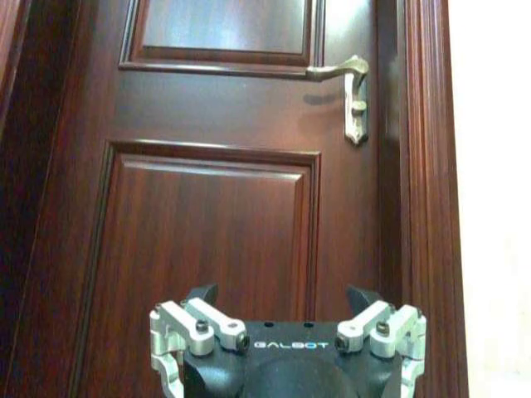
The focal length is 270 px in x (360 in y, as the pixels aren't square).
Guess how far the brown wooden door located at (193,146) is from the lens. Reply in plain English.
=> Estimated at 562 mm.
